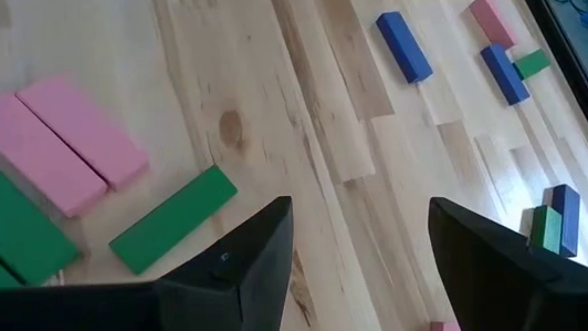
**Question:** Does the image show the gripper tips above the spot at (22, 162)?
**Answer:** No.

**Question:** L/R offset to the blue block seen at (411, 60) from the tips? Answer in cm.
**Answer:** Should be 6.1 cm to the right.

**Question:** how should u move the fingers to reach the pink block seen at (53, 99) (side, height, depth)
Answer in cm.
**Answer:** About 17.5 cm to the left, 1.1 cm up and 10.5 cm forward.

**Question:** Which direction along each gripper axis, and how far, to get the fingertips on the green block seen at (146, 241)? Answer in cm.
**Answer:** In the gripper frame, the offset from the fingertips to the green block seen at (146, 241) is 11.9 cm to the left, 6.4 cm down and 7.5 cm forward.

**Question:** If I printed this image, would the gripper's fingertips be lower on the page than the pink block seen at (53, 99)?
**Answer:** Yes.

